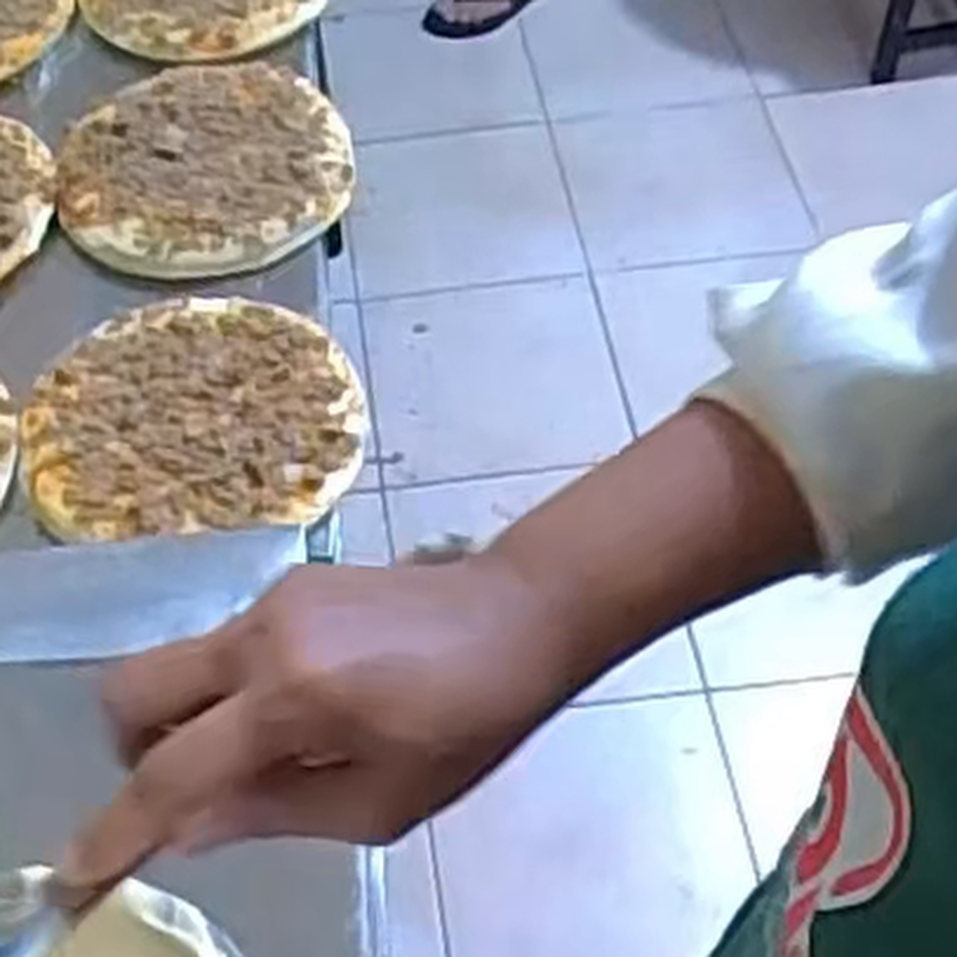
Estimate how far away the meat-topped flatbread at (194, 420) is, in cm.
90.0
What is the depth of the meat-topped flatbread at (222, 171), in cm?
104.5
